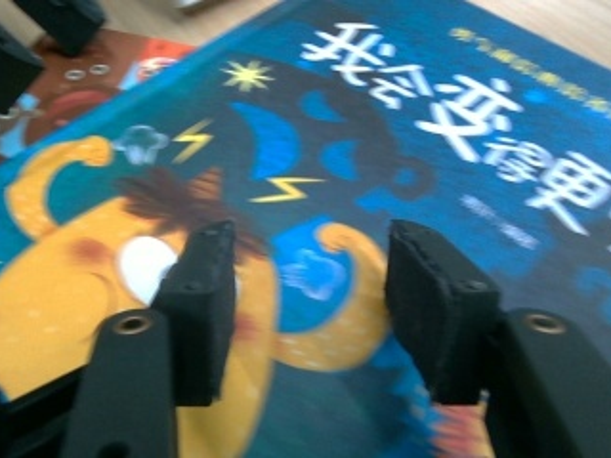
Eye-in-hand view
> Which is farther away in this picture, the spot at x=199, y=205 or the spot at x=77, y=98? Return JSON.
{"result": "spot at x=77, y=98"}
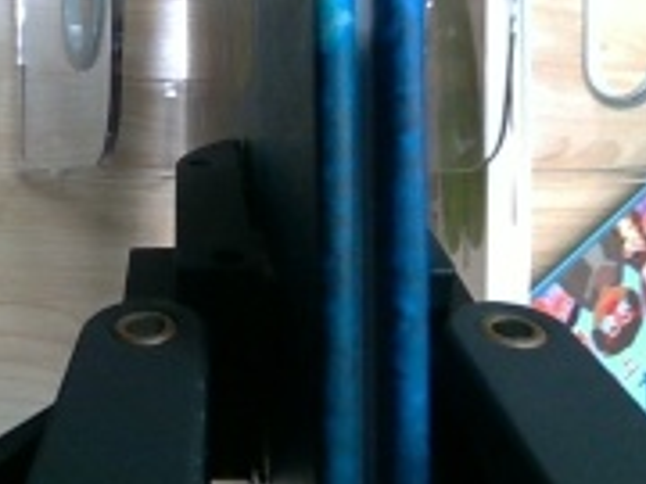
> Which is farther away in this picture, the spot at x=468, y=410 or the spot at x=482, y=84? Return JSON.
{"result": "spot at x=482, y=84"}
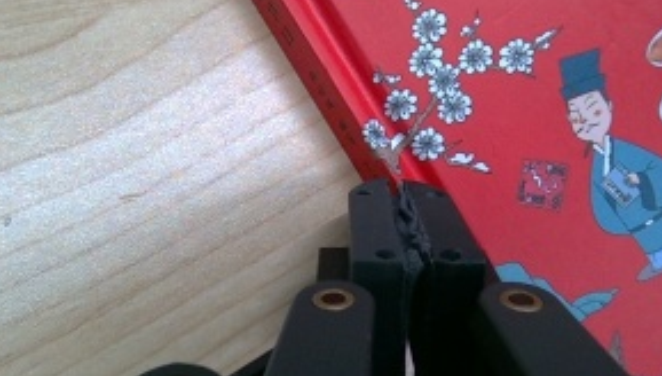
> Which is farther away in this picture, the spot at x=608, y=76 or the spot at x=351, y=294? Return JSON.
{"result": "spot at x=608, y=76"}
